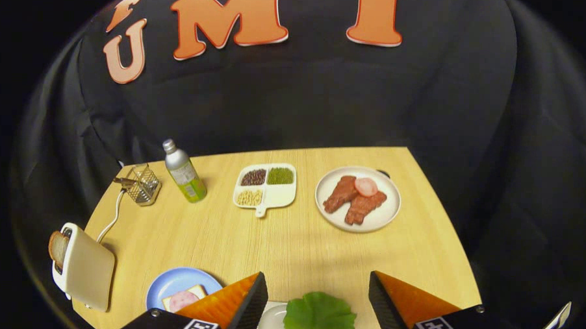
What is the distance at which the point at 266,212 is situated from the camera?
48.2 centimetres

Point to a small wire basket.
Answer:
(143, 183)

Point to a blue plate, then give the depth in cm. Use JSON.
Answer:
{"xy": [169, 282], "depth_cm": 31.9}

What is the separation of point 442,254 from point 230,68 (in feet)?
2.42

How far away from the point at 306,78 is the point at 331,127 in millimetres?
191

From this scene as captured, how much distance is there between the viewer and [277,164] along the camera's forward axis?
0.62 metres

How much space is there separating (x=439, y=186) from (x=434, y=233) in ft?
1.60

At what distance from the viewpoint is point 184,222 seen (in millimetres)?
476

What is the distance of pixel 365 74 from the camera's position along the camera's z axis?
1.640ft

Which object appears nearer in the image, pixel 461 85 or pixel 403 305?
pixel 403 305

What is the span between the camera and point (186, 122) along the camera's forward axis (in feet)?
2.26

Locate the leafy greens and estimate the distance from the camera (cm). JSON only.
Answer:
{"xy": [316, 325], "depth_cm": 23.2}

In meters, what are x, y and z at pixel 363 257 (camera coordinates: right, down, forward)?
(0.133, 0.204, 0.354)

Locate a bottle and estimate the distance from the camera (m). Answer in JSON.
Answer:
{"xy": [182, 173], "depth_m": 0.465}

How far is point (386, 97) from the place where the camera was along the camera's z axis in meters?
0.53

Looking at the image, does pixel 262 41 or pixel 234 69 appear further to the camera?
pixel 234 69

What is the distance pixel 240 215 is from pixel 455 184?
2.792 feet

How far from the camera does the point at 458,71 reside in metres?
0.42

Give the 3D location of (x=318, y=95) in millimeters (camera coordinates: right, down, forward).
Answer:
(64, -222, 560)

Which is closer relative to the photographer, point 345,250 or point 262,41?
point 345,250

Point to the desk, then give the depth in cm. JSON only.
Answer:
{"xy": [300, 241], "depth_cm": 40.5}

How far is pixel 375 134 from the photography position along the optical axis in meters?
0.63

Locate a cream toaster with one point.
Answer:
(86, 267)
